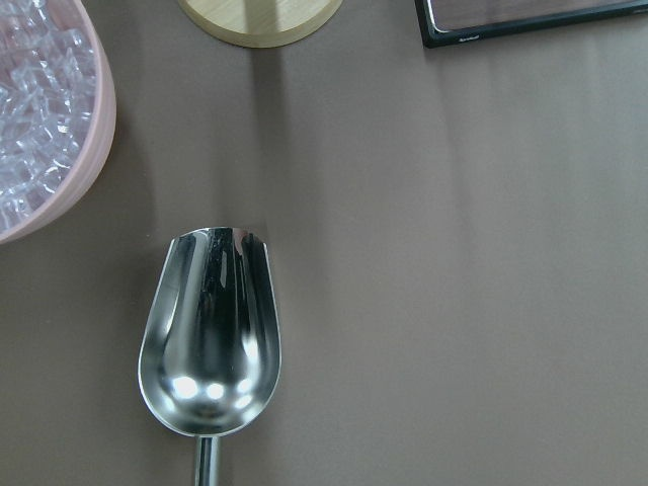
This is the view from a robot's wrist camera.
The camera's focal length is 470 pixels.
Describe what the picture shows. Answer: A shiny metal scoop lies on a grey-brown surface near a pink bowl of clear cubes, with a round wooden piece and a dark-edged object at the top.
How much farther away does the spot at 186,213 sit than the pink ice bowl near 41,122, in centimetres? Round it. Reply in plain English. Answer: About 5cm further away.
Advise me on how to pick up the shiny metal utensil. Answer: Grip it by its handle
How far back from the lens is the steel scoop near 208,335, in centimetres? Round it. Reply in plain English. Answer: 33cm, roughly.
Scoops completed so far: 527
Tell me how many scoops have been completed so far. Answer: 527 scoops have been completed so far.
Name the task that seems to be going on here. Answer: Probably scooping ice cubes
